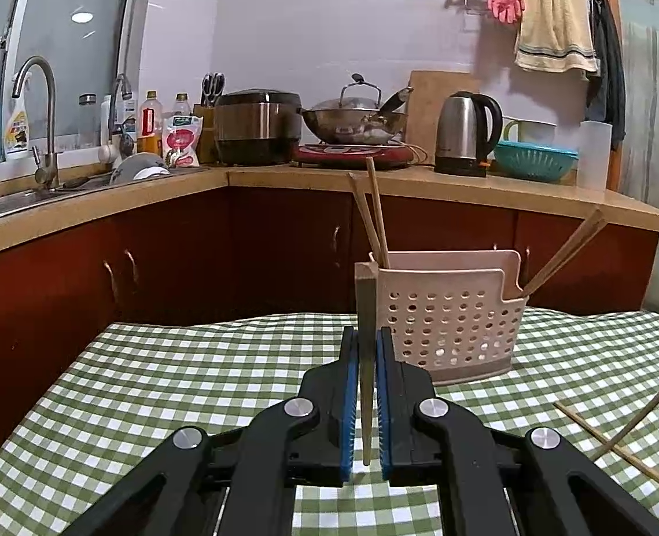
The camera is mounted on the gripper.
(1) Under 1 m from the camera, the kitchen counter near (x=426, y=190)?
Solution: Yes.
(2) Checking: how far is the pale perforated utensil basket near (x=455, y=323) from my camera right now? In m, please. Answer in a sentence.
Solution: That's 0.363 m.
(3) What depth would a depth sensor at the camera report for the spot at pixel (x=162, y=270)? In m, please. Tell me briefly.
Solution: 0.743 m.
